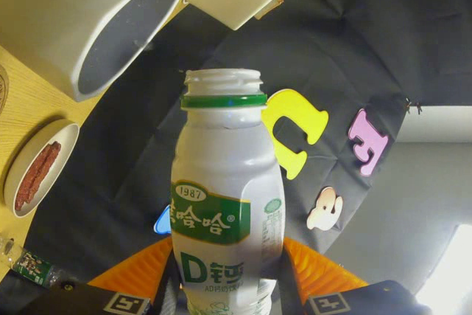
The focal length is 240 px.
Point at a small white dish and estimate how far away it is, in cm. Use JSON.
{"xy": [54, 135], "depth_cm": 26.7}
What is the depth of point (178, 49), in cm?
78.0
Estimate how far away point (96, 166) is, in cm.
69.5
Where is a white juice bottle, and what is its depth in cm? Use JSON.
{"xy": [227, 192], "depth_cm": 9.1}
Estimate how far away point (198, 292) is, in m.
0.10
